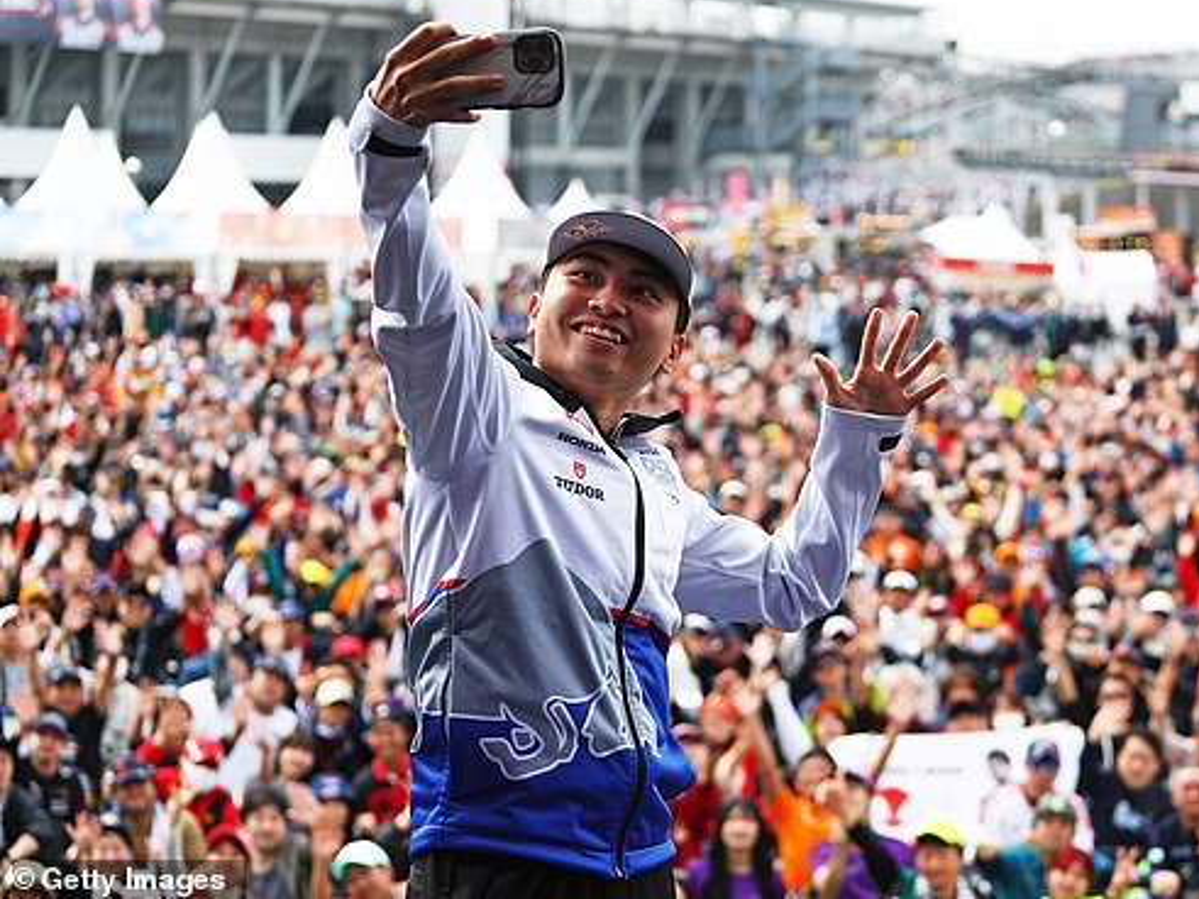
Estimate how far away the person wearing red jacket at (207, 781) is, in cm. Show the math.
Endpoints: (190, 738), (213, 831)
Actual size ~ 32.3 cm
Size in the image = sqrt((213 - 190)**2 + (831 - 738)**2) = 96 px
Focal length ~ 1970 px
Depth = focal length * actual size / size in the image = 1970 * 32.3 / 96 = 662.8 cm
